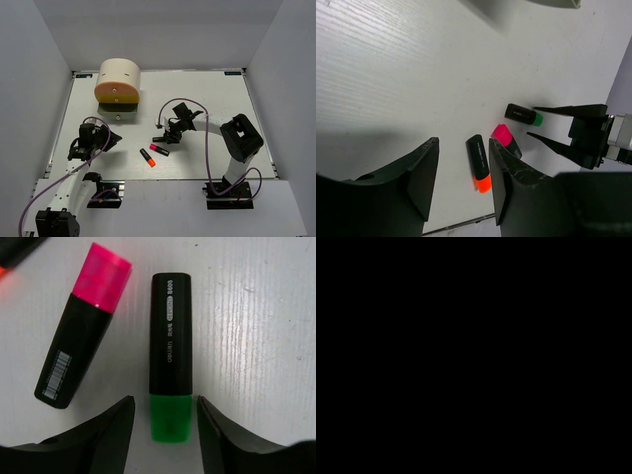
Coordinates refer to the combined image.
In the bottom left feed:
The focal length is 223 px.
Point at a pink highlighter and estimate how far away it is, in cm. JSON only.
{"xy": [83, 326], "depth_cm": 13.3}
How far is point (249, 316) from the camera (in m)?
0.14
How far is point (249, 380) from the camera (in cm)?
14.8
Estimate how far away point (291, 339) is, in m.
0.14
